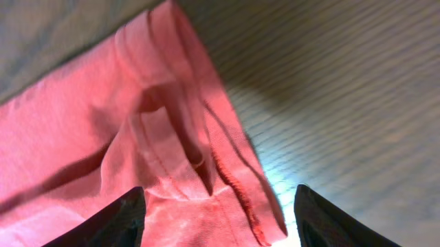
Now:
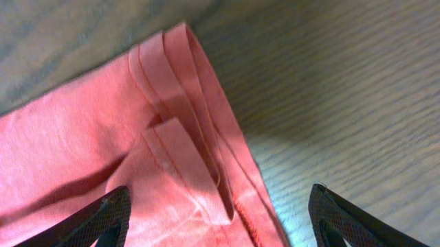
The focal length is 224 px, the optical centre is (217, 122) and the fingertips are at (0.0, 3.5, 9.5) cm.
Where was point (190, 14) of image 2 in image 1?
out of view
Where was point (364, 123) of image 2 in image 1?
[368, 76]
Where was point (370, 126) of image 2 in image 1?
[374, 80]
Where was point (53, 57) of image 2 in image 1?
[44, 27]
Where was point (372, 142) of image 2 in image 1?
[376, 96]
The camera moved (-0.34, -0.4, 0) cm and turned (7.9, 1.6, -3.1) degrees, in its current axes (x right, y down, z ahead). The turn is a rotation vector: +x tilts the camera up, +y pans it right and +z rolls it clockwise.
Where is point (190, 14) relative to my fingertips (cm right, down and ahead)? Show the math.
In image 1: out of view, so can't triangulate
Depth by eye ≈ 12.3 cm
Right of the camera = (x - centre x) × depth / focal length = (190 - 217) × 12.3 / 224 = -1.5 cm
Down from the camera = (y - centre y) × depth / focal length = (14 - 122) × 12.3 / 224 = -5.9 cm
Offset = (right, down, depth) - fingertips = (-1.5, -5.9, 12.3) - (0.0, 3.5, 9.5) = (-1.5, -9.4, 2.8) cm
Is that point where the fingertips would close? no
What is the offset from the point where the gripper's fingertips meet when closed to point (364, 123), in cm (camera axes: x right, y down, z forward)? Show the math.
In image 1: (368, 76)
Lens distortion: small
With the camera's turn undone = (368, 76) rotated by (-7.9, -1.6, 3.1) degrees = (358, 116)
Parallax in y = 116 - 123 = -7 px, too small to triangulate
Depth by eye ≈ 12.3 cm
Right of the camera = (x - centre x) × depth / focal length = (364 - 217) × 12.3 / 224 = 8.1 cm
Down from the camera = (y - centre y) × depth / focal length = (123 - 122) × 12.3 / 224 = 0.1 cm
Offset = (right, down, depth) - fingertips = (8.1, 0.1, 12.3) - (0.0, 3.5, 9.5) = (8.1, -3.4, 2.8) cm
Is that point where the fingertips would close? no
